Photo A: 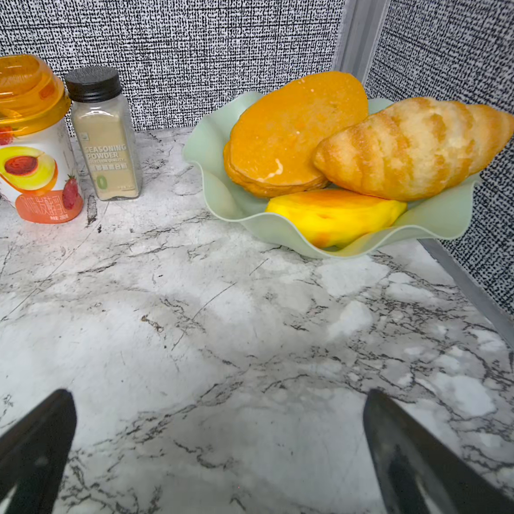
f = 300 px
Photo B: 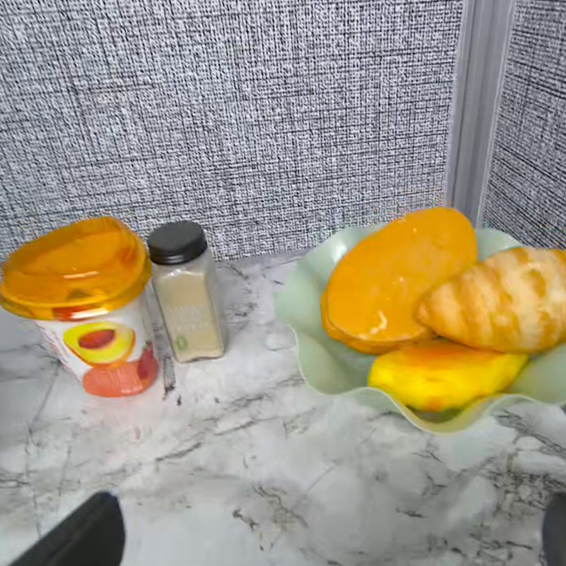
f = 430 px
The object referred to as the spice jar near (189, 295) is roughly 11.1 cm long.
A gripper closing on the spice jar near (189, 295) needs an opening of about 4.5 cm.
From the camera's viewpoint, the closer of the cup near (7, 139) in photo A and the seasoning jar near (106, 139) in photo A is the cup.
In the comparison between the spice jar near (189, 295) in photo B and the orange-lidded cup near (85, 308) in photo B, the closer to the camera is the orange-lidded cup.
